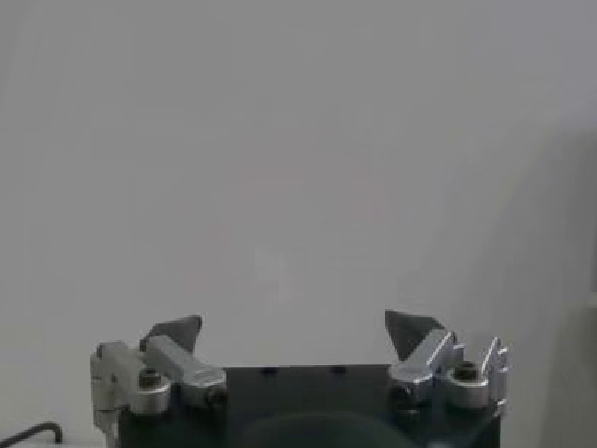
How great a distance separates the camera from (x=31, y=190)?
1.650 feet

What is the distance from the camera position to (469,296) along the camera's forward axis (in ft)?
2.00

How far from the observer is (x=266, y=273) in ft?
1.83

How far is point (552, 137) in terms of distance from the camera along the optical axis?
64.3 centimetres

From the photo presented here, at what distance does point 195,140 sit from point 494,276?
40.5 centimetres

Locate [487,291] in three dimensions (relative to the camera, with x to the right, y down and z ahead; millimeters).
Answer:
(236, 84, 617)

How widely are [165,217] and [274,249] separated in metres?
0.13

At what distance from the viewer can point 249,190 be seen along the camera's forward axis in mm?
556

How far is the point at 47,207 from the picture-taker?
50.7 centimetres

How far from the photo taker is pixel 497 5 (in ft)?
2.08

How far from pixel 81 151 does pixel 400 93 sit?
0.38 metres

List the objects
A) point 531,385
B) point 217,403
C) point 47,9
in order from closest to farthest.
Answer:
point 217,403 < point 47,9 < point 531,385

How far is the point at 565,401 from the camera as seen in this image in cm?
62.3

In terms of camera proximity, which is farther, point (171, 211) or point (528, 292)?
point (528, 292)

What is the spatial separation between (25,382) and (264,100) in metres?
0.40

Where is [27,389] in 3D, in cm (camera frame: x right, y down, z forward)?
(-28.5, 17.4, 49.7)

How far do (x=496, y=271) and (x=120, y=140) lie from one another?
1.577 ft

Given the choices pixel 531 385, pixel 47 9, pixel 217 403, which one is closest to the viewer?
pixel 217 403

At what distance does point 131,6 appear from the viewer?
1.727ft

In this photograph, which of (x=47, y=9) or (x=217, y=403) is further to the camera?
(x=47, y=9)

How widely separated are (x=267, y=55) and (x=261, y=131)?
91mm

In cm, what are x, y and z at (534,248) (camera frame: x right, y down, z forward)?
(30.4, 3.1, 63.6)
